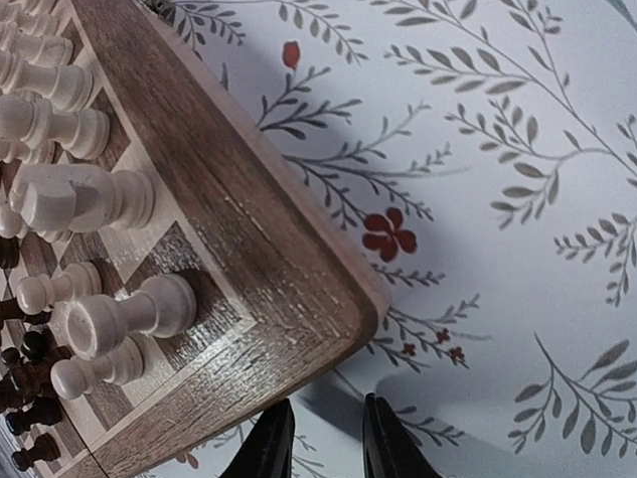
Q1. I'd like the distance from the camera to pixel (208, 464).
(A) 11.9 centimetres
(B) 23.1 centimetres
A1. A

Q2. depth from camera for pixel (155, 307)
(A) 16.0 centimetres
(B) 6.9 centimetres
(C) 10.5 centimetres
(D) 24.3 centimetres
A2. B

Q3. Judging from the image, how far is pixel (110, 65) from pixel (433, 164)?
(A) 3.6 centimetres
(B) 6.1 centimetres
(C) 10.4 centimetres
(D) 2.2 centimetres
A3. C

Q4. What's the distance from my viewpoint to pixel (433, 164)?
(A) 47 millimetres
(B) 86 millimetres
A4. B

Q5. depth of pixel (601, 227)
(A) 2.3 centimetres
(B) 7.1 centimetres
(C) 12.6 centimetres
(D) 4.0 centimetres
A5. B

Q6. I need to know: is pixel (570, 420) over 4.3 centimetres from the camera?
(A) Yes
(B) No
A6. A

